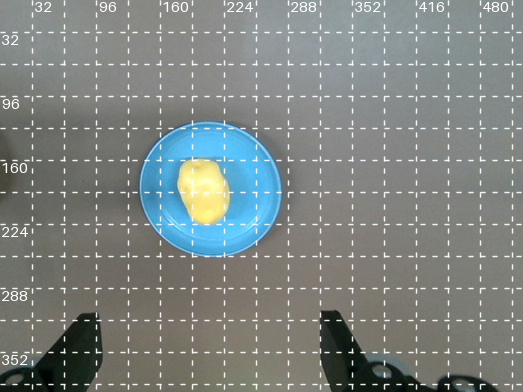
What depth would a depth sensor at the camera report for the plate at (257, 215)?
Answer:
About 535 millimetres
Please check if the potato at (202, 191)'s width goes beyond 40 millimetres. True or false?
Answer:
True
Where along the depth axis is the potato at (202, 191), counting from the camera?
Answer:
About 480 millimetres
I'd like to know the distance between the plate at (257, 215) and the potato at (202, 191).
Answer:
About 99 millimetres
